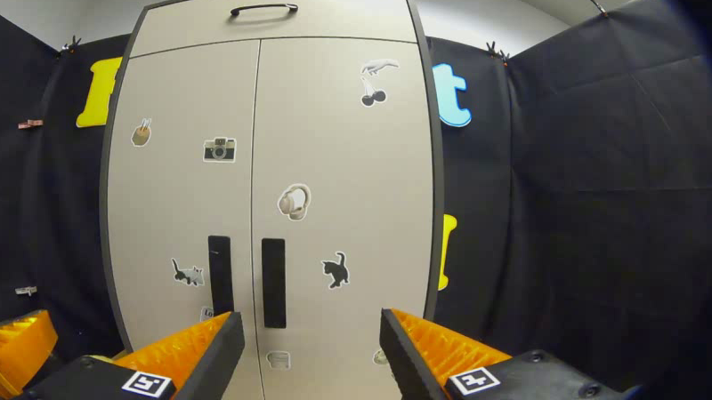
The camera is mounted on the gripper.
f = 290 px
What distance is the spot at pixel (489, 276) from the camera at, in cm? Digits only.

79.5

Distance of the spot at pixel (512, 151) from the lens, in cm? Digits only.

80.5

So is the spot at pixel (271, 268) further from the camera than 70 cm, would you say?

no

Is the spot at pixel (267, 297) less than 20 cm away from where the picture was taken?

no

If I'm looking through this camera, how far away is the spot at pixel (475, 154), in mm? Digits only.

774

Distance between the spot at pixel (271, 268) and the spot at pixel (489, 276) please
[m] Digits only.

0.727

